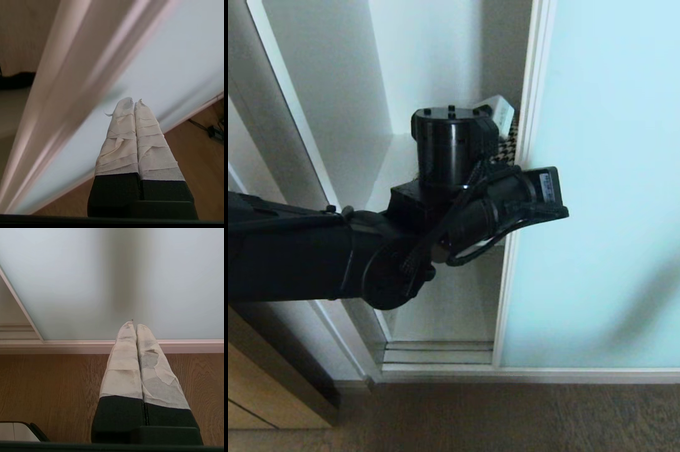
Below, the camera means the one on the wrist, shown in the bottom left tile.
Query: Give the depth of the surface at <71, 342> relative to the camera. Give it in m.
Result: 0.836 m.
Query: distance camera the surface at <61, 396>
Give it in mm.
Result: 795 mm.
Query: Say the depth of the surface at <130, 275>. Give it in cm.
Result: 54.2 cm.
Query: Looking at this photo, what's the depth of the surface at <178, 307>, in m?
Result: 0.649 m.
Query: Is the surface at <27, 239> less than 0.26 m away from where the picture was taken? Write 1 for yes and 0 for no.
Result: 0
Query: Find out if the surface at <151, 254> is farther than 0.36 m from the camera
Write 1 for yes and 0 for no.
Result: 1
